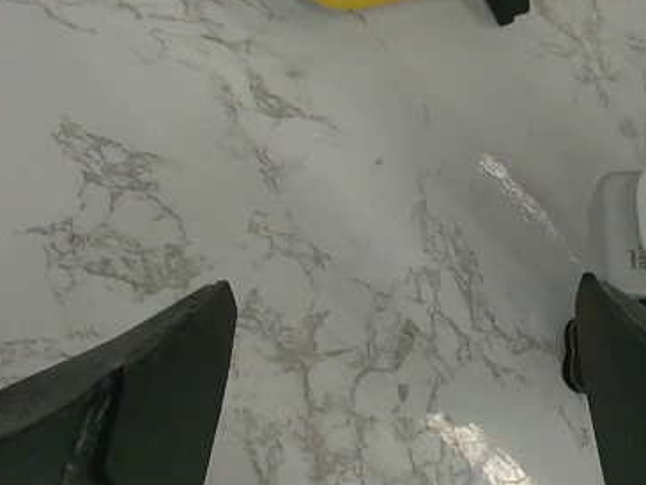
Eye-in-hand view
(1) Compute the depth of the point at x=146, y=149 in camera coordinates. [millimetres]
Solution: 333
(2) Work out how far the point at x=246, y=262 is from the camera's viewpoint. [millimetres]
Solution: 330
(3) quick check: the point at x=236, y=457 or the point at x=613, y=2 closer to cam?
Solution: point at x=236, y=457
